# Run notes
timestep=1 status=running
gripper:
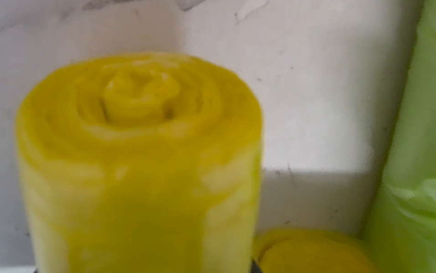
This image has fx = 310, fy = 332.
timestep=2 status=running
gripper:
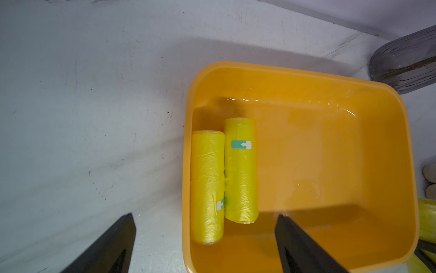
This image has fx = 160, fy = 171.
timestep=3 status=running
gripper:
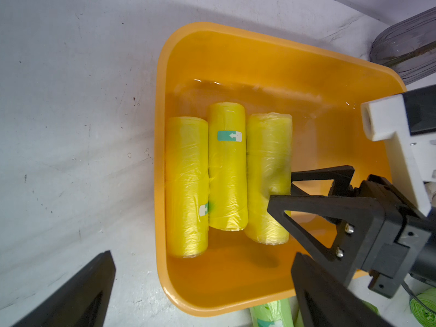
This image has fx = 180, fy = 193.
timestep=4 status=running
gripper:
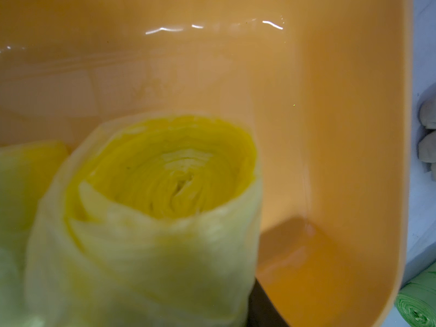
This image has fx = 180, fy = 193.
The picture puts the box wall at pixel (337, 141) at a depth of 15.0cm.
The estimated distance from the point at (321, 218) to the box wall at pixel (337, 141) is 7.5cm.
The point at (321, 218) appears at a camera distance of 18.7cm.
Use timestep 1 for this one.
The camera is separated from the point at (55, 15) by 6.3cm.
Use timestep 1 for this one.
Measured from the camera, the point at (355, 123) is 10.9cm away.
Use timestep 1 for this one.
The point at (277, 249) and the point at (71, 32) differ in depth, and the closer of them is the point at (71, 32).
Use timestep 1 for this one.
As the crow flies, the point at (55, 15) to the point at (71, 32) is 0.5cm.
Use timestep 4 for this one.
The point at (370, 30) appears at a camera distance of 10.8cm.
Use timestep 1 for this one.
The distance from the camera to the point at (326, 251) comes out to 11.9cm.
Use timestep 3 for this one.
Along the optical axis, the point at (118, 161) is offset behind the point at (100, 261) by 11.6cm.
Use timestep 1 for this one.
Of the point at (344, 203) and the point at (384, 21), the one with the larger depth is the point at (344, 203).
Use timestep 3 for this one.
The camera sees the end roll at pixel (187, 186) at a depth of 17.4cm.
